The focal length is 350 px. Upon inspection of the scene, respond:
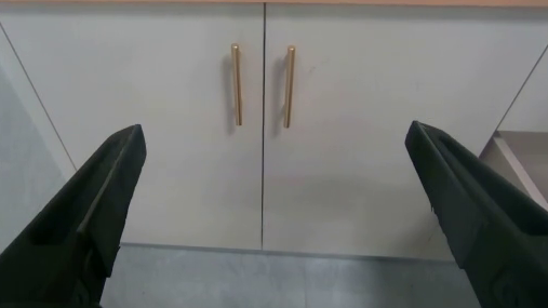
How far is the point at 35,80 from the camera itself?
21.88 inches

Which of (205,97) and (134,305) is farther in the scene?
(134,305)

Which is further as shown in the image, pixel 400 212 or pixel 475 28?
pixel 400 212

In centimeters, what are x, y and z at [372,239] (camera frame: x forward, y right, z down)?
(89.9, 24.3, 21.3)

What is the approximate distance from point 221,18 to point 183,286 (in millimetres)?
762

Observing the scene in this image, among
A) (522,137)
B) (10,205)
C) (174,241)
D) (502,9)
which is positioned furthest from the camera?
(174,241)

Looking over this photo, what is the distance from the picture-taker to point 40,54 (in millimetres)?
522

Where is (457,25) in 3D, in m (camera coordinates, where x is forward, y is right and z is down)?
(0.491, 0.248, -0.175)

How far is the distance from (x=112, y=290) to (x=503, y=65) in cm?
102.0

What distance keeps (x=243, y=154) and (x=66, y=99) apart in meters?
0.327

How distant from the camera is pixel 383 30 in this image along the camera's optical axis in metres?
0.497

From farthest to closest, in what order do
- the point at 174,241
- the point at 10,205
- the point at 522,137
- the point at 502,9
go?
the point at 174,241 → the point at 522,137 → the point at 10,205 → the point at 502,9

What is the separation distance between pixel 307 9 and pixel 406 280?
840 mm

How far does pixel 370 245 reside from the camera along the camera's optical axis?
92.0 cm

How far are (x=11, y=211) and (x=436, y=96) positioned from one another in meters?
0.744

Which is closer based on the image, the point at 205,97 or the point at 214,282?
the point at 205,97

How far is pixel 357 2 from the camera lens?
17.91 inches

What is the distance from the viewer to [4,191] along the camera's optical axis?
0.565 metres

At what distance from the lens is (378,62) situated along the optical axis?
1.753ft

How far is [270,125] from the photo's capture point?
0.626 m

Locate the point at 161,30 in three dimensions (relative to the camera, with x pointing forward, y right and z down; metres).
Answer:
(0.495, -0.163, -0.177)

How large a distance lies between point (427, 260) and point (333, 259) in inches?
10.76

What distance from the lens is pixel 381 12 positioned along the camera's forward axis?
47.7 centimetres
